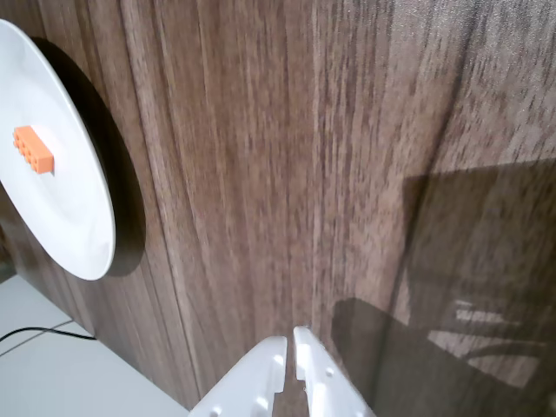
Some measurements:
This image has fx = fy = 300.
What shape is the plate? Round
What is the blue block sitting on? The block is orange, not blue, and it is sitting on a white plate.
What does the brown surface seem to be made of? Wood or wood-look laminate
In this image, is the orange lego block at (34, 150) narrower than 4 centimetres? Yes or no? Yes.
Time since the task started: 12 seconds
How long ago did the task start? The task started 12 seconds ago.
distance from camera to the white plate at (74, 226)? A rough figure will do. Spell it out. Twenty-four centimetres.
